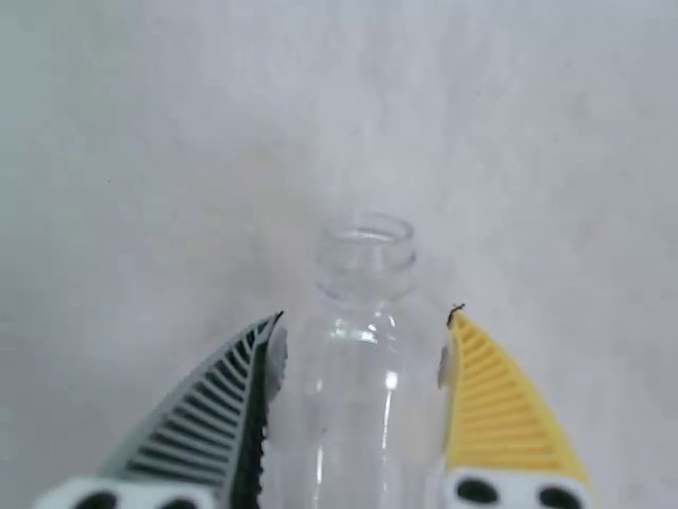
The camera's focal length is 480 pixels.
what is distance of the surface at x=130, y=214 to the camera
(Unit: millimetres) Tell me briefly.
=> Roughly 154 millimetres from the viewpoint.
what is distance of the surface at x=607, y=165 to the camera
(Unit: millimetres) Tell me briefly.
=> Roughly 134 millimetres from the viewpoint.
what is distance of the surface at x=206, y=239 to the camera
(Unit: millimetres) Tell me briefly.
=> Roughly 152 millimetres from the viewpoint.
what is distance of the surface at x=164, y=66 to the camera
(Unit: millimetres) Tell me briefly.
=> Roughly 145 millimetres from the viewpoint.
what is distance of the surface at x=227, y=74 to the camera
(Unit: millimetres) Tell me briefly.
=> Roughly 143 millimetres from the viewpoint.
